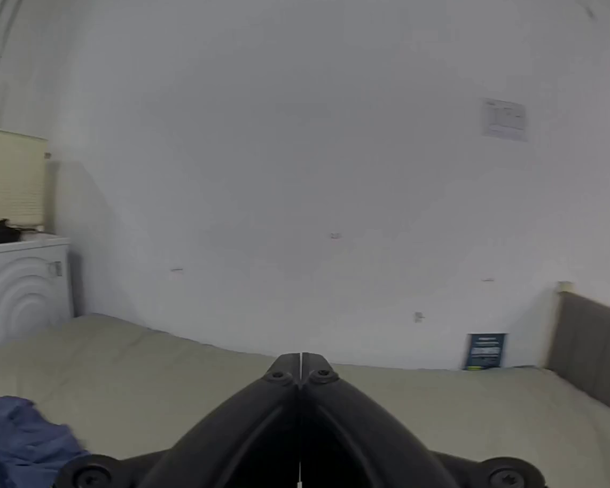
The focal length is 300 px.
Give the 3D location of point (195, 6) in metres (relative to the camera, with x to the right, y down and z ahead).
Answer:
(-0.536, -1.160, 1.114)

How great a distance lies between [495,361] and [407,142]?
37.45 inches

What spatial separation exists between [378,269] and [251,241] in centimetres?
49.0

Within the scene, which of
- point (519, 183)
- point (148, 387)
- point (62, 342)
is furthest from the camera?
point (519, 183)

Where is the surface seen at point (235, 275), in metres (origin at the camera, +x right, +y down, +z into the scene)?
(-0.275, 0.125, 1.171)

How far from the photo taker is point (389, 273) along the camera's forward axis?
108.2 centimetres

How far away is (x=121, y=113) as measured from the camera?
1.210 m

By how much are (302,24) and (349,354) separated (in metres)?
1.369

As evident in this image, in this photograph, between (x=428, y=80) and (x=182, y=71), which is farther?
(x=182, y=71)

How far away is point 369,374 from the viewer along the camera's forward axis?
99.8 cm

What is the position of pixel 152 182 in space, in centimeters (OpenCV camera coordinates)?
(-67.1, -26.4, 120.6)

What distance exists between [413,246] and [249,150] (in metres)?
0.723

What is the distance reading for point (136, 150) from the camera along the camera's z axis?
1208 mm

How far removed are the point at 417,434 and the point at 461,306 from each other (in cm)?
57.1

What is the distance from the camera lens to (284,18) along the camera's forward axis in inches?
41.94

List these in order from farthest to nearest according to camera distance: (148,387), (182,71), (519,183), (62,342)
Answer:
1. (182,71)
2. (519,183)
3. (62,342)
4. (148,387)

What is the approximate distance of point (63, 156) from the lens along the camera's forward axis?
1291 mm

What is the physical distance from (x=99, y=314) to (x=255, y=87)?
1.239 metres

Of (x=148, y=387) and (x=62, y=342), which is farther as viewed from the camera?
(x=62, y=342)

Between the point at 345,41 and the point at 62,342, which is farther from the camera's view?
the point at 345,41

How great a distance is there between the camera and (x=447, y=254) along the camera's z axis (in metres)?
1.045

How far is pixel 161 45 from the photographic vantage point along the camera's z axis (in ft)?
3.785

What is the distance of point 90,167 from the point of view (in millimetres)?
1262
